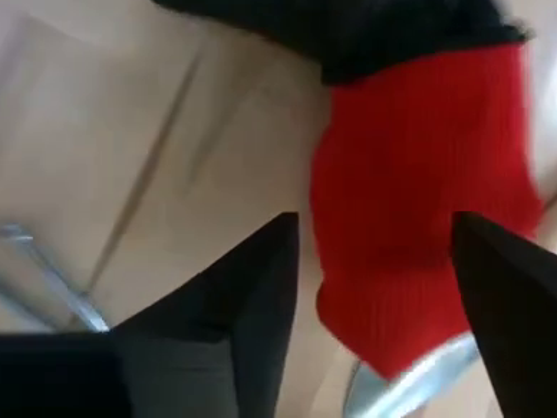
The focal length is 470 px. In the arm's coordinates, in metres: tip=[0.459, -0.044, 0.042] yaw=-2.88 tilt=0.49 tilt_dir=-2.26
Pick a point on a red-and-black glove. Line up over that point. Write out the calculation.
Red-and-black glove: pixel (422, 174)
Where the gripper would land: (354, 220)
Offset right in the image ≈ 0.015 m
Offset up in the image ≈ 0.013 m
Image right, in the arm's axes = (cos(yaw), sin(yaw)) = (cos(-2.88), sin(-2.88)) = (-0.966, -0.259)
Image up, in the arm's axes = (-sin(yaw), cos(yaw)) = (0.259, -0.966)
Move = offset right × image right + offset up × image up = 0.015 × (-0.966, -0.259) + 0.013 × (0.259, -0.966) = (-0.011, -0.016) m
Target = tip + move = (0.459, -0.044) + (-0.011, -0.016) = (0.448, -0.060) m
Distance to move = √((-0.011)² + (-0.016)²) = 0.019 m
Lined up already (within 0.02 m)? 0.019 < 0.02, so yes
